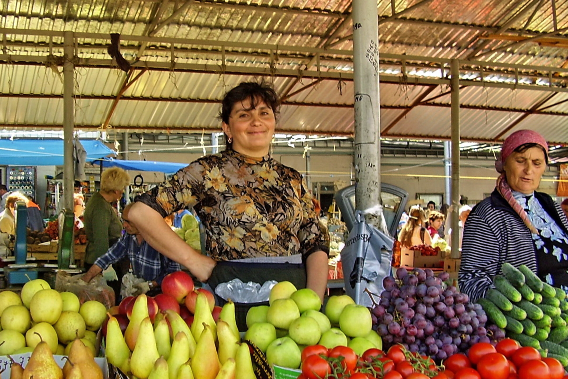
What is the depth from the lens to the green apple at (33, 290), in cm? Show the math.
Edges: (22, 303), (46, 281)
Physical size across the line of sight ≈ 10.8 cm
Size in pixels = √((46 − 22)² + (303 − 281)²) = 33 px
Focal length ≈ 590 px
Depth = focal length × physical size / size in pixels = 590 × 10.8 / 33 = 193.1 cm
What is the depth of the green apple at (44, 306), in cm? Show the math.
Edges: (49, 288), (49, 323)
Physical size across the line of sight ≈ 10.9 cm
Size in pixels = 323 − 288 = 35 px
Depth = focal length × physical size / size in pixels = 590 × 10.9 / 35 = 183.7 cm
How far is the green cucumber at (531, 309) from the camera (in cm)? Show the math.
Edges: (519, 301), (541, 318)
Physical size across the line of sight ≈ 9.7 cm
Size in pixels = √((541 − 519)² + (318 − 301)²) = 28 px
Depth = focal length × physical size / size in pixels = 590 × 9.7 / 28 = 204.4 cm
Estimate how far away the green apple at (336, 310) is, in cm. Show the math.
Edges: (350, 297), (329, 320)
Physical size across the line of sight ≈ 10.3 cm
Size in pixels = √((350 − 329)² + (320 − 297)²) = 31 px
Depth = focal length × physical size / size in pixels = 590 × 10.3 / 31 = 196.0 cm
